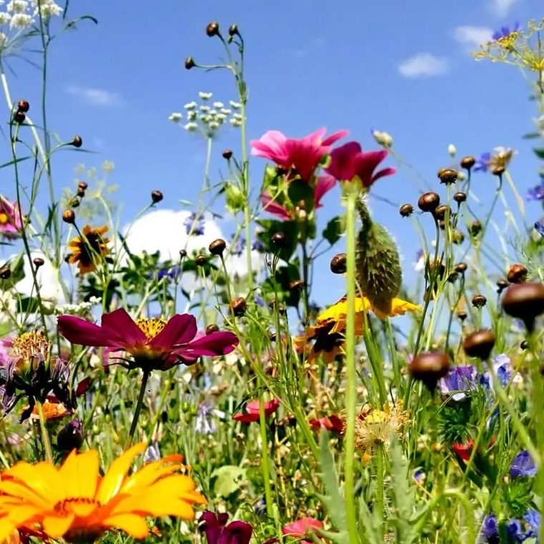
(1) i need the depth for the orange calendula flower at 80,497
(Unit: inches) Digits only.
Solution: 13
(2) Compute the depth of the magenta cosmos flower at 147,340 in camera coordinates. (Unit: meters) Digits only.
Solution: 0.42
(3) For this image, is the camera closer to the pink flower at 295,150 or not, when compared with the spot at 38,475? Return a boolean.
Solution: false
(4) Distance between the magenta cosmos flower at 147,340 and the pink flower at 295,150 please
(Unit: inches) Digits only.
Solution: 6
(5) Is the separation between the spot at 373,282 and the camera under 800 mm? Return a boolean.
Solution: true
